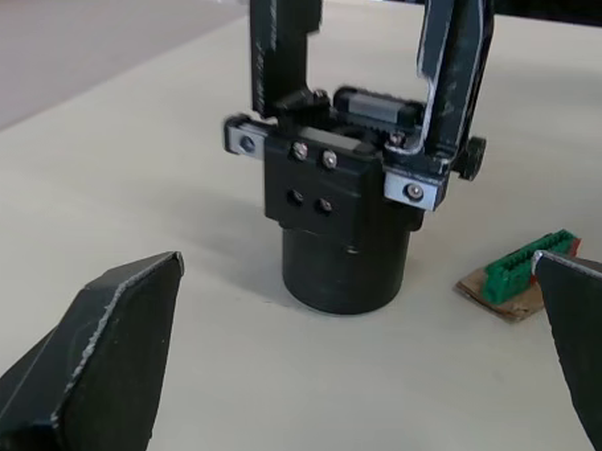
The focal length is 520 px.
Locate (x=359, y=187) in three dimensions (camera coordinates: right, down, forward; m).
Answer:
(0.017, -0.011, 0.152)

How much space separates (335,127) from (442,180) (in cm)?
4.9

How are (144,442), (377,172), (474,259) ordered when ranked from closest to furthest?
(144,442)
(377,172)
(474,259)

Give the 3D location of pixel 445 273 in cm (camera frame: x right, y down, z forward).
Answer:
(5.9, 1.9, 21.4)

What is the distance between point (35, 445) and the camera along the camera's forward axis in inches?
2.28

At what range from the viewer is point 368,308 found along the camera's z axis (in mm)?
191

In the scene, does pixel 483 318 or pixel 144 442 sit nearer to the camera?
pixel 144 442

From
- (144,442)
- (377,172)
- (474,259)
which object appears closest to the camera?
(144,442)

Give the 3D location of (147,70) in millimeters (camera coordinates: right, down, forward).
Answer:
(-113, -114, 393)

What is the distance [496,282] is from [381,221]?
59mm

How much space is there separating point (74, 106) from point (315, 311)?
0.753 feet

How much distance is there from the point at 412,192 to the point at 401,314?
0.059m

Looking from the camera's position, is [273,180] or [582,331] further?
[273,180]

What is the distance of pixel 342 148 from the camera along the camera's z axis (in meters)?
0.155

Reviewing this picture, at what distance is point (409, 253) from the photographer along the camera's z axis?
0.225m

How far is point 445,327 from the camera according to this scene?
0.189m

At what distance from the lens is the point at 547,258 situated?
3.77 inches

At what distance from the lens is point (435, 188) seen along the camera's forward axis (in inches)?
5.87

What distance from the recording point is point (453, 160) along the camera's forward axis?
6.03 inches

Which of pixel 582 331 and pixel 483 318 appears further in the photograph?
pixel 483 318

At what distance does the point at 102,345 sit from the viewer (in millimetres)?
67

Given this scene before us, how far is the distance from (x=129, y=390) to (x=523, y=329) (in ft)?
0.513

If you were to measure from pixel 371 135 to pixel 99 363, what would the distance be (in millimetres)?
126
